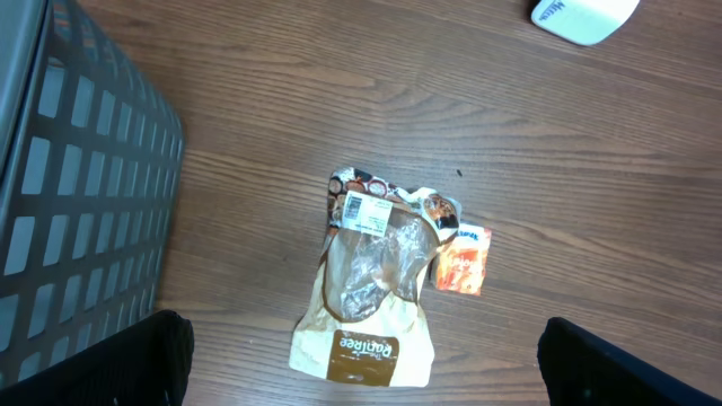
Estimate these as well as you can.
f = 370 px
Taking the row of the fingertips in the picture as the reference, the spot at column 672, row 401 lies below it.
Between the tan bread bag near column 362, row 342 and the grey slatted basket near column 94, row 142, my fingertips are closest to the grey slatted basket.
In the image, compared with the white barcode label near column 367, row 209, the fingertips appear lower.
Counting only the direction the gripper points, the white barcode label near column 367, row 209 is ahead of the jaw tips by 26.7 centimetres.
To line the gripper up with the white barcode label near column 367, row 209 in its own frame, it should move 0.4 centimetres to the right and 9.9 centimetres down.
